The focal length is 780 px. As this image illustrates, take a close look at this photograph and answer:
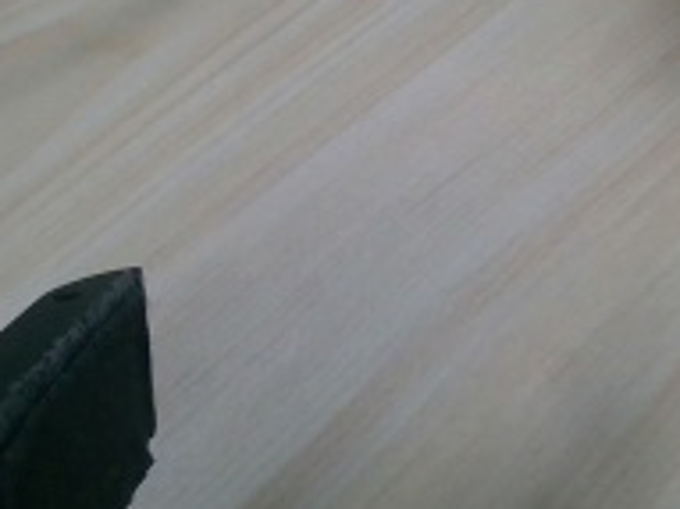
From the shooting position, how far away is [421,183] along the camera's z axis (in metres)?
0.16

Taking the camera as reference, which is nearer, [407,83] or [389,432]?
[389,432]

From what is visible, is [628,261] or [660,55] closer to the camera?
[628,261]

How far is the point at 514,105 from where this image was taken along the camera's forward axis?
0.17 metres

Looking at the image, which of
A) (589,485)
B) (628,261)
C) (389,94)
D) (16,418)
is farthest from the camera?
(389,94)

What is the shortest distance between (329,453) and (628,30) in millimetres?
124

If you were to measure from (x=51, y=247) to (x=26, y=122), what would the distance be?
3.3 cm

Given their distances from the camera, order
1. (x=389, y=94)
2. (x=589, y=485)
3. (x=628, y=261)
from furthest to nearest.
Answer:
(x=389, y=94) → (x=628, y=261) → (x=589, y=485)

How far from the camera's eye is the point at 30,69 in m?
0.18

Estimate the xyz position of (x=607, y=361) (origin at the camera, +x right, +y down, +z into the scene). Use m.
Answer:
(0.050, 0.020, 0.140)

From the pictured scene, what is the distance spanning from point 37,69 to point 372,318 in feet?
0.32

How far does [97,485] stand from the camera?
81mm

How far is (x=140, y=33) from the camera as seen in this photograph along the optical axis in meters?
0.18

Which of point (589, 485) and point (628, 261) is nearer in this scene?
point (589, 485)

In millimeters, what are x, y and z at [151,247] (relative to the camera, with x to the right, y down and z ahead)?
(-37, -1, 154)

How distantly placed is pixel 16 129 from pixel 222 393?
76 mm

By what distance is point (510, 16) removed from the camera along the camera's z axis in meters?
0.18

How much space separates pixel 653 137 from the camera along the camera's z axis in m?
0.17

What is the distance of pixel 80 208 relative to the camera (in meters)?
0.16

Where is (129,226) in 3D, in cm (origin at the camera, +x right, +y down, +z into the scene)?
(-4.1, -0.6, 15.6)

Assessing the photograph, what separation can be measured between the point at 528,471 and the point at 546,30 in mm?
106

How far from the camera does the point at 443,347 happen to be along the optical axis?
14.2 cm

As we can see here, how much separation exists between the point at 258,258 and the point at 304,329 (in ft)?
0.06
